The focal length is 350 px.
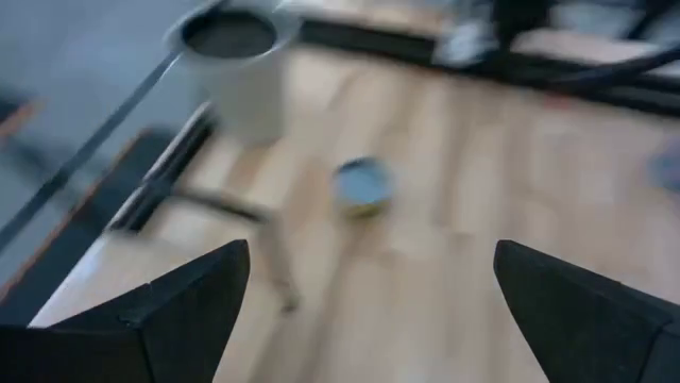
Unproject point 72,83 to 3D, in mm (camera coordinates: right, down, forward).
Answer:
(-1585, -651, 1994)

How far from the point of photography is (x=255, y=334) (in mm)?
289

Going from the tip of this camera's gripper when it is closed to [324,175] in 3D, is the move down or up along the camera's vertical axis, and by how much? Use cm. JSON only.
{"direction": "up", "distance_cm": 4.4}

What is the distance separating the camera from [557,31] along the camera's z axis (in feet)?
1.995

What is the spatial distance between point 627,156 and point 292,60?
0.513 m

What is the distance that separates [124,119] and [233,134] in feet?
5.720

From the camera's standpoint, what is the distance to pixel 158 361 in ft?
0.206

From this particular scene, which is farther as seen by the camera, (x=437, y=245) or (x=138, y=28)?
(x=138, y=28)

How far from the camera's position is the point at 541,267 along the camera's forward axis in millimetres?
85

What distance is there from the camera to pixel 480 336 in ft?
1.084

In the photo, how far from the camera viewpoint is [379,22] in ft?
2.010

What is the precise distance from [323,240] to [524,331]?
0.304 meters

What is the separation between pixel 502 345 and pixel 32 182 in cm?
202.0

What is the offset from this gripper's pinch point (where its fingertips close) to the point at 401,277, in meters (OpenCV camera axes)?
(0.051, 0.068, 0.255)

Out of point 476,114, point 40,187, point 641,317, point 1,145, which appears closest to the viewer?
point 641,317

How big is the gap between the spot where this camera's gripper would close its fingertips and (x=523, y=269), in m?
0.042

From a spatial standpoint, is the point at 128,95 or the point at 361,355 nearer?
the point at 361,355

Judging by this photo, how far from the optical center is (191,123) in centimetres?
46.8

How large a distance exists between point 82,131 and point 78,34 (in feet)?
3.230

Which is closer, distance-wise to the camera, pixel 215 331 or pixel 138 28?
pixel 215 331

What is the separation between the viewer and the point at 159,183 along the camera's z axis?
1.349 ft

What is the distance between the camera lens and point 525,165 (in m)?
0.451

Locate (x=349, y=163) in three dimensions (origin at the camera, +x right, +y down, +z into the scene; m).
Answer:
(0.007, -0.037, 0.408)

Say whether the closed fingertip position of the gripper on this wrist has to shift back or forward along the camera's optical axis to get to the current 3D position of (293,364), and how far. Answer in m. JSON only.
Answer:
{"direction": "forward", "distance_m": 0.206}

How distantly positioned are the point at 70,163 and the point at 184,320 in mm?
2033

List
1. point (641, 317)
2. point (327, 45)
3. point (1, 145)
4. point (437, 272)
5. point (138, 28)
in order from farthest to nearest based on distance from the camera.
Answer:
point (138, 28), point (1, 145), point (327, 45), point (437, 272), point (641, 317)

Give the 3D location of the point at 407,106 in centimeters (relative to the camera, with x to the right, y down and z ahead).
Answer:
(9.6, -13.1, 51.3)
